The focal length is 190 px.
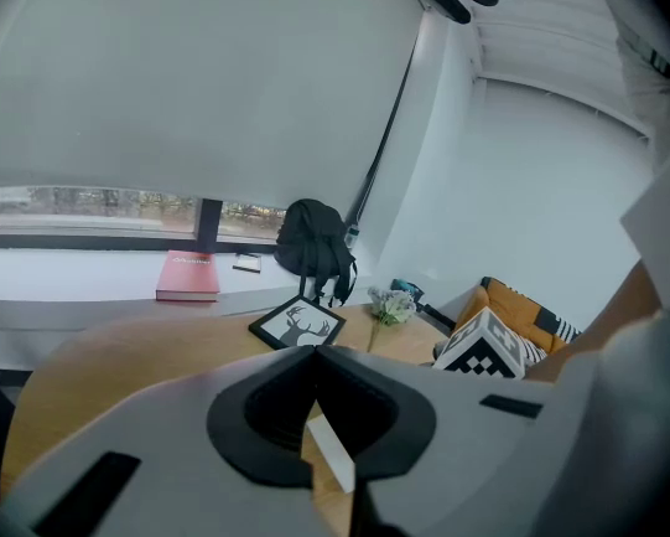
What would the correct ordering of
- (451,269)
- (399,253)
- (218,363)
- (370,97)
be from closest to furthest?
1. (218,363)
2. (370,97)
3. (399,253)
4. (451,269)

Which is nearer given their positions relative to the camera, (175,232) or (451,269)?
(175,232)

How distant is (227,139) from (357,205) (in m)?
0.906

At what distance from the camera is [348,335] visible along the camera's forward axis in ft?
1.488

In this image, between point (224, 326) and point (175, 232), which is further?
point (175, 232)

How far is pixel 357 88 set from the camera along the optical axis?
705mm

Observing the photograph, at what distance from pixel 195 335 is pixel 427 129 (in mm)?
1408

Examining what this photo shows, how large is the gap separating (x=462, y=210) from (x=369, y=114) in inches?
53.04

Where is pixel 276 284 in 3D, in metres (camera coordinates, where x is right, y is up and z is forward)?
(-0.216, -0.062, 0.671)

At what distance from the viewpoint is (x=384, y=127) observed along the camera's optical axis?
0.995m

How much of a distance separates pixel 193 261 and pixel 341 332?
1.724ft

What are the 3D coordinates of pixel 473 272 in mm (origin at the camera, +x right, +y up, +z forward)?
(1352, -50, 1627)

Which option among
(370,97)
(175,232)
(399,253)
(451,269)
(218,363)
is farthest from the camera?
(451,269)

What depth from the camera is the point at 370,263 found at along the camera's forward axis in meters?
1.211

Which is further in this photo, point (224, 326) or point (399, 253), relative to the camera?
point (399, 253)

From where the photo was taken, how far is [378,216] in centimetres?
116.1

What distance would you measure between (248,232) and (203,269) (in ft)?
1.182

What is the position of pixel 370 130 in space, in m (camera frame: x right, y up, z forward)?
(0.227, 0.798, 0.930)

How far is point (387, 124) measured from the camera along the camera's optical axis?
1.004m

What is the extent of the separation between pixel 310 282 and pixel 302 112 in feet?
2.330

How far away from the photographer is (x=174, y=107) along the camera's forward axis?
0.976ft

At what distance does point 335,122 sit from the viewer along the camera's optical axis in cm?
73.4

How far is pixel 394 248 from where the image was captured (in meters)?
1.278
